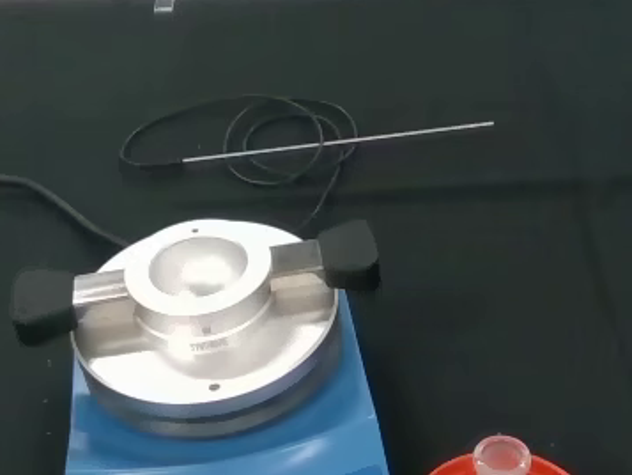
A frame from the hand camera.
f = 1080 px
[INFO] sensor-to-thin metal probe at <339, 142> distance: 33 inches
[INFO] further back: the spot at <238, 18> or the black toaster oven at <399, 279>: Not visible
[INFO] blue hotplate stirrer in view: Yes
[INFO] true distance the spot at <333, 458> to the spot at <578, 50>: 21 inches
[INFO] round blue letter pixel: No round blue letter visible
